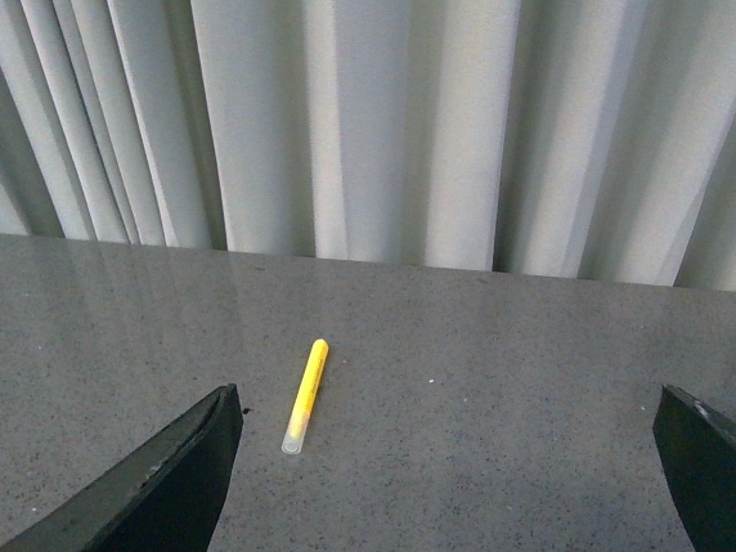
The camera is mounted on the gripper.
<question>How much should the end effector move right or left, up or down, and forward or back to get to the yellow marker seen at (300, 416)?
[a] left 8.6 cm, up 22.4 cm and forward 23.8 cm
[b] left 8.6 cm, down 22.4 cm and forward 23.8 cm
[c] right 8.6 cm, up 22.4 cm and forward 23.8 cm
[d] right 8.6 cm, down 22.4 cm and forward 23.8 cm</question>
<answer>b</answer>
